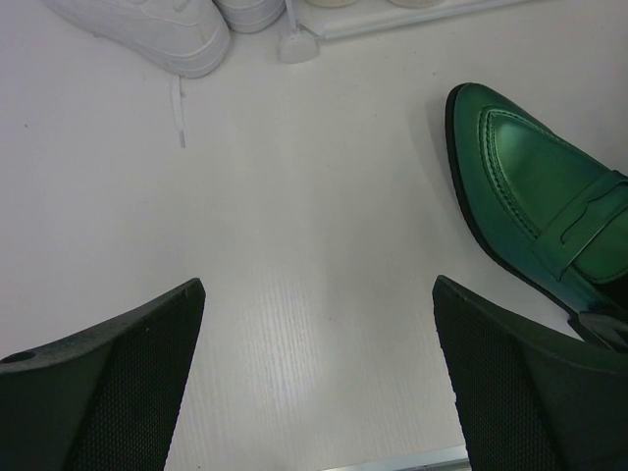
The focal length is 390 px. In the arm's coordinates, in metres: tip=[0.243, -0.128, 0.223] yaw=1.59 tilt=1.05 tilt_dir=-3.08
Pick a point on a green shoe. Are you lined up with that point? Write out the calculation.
Green shoe: at (544, 208)
Going straight down, the gripper lands at: (332, 296)
Gap right in the image ≈ 0.167 m
Gap up in the image ≈ 0.065 m
Image right, in the arm's axes = (cos(yaw), sin(yaw)) = (cos(1.59), sin(1.59)) = (-0.019, 1.000)
Image up, in the arm's axes = (-sin(yaw), cos(yaw)) = (-1.000, -0.019)
Move = gap right × image right + gap up × image up = 0.167 × (-0.019, 1.000) + 0.065 × (-1.000, -0.019) = (-0.068, 0.166) m
Target = tip + move = (0.243, -0.128) + (-0.068, 0.166) = (0.175, 0.038) m
Distance to move = √((-0.068)² + 0.166²) = 0.179 m
Lined up (within 0.02 m)? 0.179 ≥ 0.02, so no
